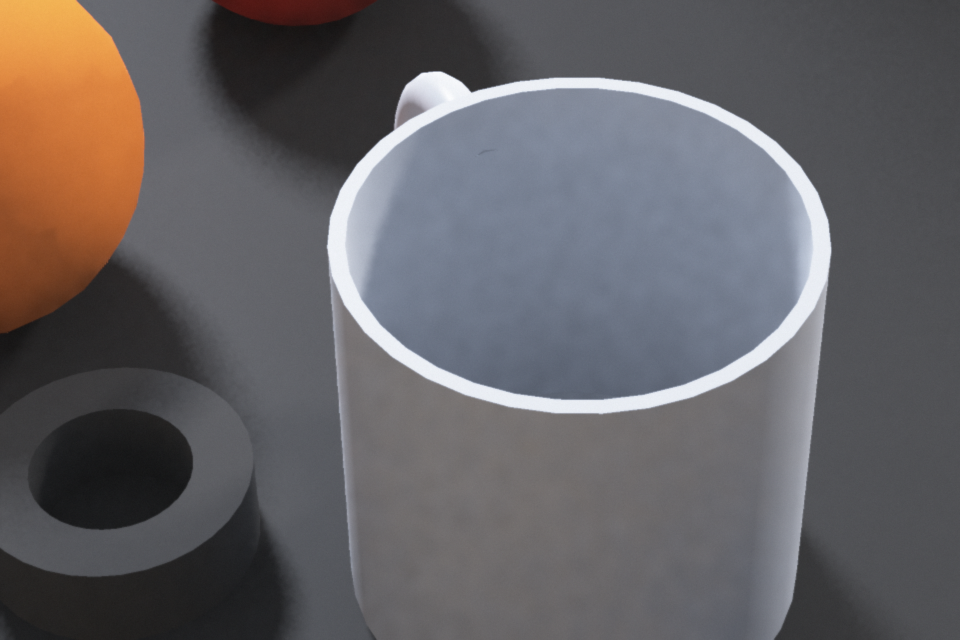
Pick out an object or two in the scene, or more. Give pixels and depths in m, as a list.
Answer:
- mug (575, 302): 0.518 m

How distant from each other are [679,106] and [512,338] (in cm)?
7.0

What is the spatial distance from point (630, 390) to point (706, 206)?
58 millimetres

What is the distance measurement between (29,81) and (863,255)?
0.186 meters

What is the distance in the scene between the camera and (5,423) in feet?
1.676

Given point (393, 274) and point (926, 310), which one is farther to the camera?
point (926, 310)

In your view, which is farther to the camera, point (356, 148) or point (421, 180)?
point (356, 148)

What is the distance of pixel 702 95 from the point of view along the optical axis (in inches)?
24.11

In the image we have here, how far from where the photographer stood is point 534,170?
0.493m

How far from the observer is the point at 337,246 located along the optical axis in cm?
45.0

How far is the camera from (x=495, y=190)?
494mm

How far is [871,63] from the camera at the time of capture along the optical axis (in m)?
0.620

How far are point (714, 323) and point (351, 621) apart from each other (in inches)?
3.59

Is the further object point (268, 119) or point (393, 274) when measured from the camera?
point (268, 119)

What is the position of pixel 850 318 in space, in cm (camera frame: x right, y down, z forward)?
(8.0, 0.0, 55.7)

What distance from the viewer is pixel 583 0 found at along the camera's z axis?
640 millimetres

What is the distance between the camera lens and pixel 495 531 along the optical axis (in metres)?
0.443

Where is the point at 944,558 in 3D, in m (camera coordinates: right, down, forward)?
(0.091, 0.047, 0.507)
